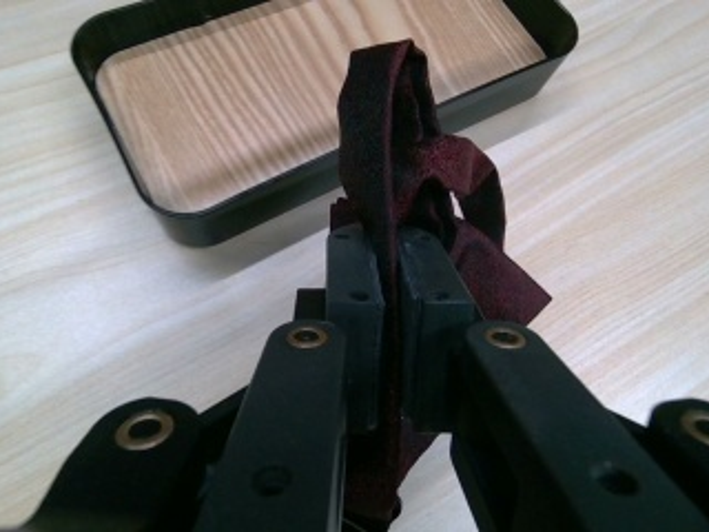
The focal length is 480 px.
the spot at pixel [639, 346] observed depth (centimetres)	20
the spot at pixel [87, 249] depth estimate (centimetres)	18
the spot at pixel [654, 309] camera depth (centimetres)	20
